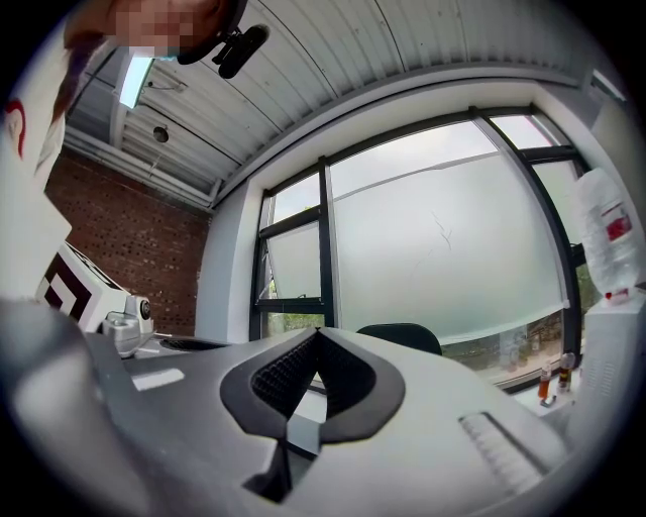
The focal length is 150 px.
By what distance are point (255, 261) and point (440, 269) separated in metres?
1.615

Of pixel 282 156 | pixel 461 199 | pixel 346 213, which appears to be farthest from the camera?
pixel 282 156

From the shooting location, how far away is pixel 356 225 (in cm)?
114.8

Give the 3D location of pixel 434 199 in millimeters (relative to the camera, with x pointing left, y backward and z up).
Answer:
(-757, -869, 369)

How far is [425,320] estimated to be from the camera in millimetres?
754

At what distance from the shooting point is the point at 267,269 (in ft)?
5.178

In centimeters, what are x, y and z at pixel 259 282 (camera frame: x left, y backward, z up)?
(63.5, -149.2, -28.6)

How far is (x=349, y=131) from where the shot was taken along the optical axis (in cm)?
117.0

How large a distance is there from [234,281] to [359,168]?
155.0cm

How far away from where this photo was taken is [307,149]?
136.1cm

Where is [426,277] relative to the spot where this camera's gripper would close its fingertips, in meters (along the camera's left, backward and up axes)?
(-0.630, -0.705, -0.084)

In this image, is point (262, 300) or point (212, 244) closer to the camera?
point (262, 300)

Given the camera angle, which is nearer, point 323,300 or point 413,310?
point 413,310

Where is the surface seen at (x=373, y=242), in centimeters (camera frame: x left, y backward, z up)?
(-36.3, -104.5, 8.0)

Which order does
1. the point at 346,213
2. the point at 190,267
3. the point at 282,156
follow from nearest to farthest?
the point at 346,213
the point at 282,156
the point at 190,267

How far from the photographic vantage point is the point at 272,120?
1.283m

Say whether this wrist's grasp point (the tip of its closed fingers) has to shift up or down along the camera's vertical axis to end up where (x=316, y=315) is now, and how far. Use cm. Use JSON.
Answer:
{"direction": "down", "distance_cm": 42.0}

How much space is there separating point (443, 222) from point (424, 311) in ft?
1.846

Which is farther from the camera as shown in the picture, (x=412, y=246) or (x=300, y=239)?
(x=300, y=239)

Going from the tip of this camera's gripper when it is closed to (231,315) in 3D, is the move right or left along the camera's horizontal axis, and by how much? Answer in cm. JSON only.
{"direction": "left", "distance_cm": 80.6}

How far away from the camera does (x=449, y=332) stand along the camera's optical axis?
659mm

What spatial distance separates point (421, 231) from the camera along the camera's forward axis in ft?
2.899

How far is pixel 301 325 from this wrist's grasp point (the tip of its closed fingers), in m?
1.222

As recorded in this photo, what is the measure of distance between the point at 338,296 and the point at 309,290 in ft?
0.916

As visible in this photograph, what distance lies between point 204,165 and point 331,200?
189.8cm

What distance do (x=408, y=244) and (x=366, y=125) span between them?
110.7 cm

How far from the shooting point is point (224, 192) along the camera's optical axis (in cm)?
194.4
